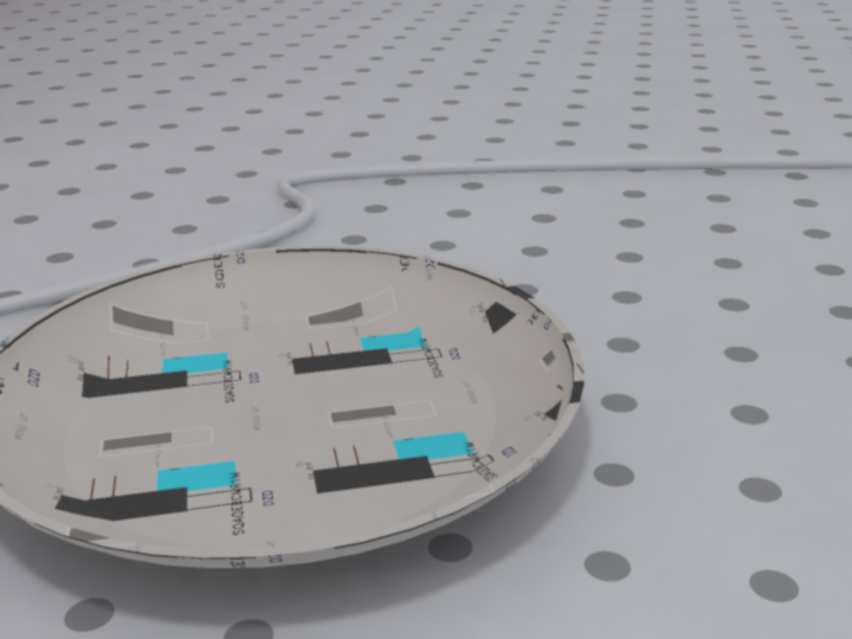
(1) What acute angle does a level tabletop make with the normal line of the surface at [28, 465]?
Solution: 57 degrees.
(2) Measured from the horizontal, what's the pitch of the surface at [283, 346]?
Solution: 0 degrees.
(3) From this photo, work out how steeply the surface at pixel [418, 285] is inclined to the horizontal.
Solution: 40 degrees.
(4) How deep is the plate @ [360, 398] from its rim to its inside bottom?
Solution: 1.6cm.
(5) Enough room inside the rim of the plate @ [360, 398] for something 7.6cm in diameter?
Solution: Yes.
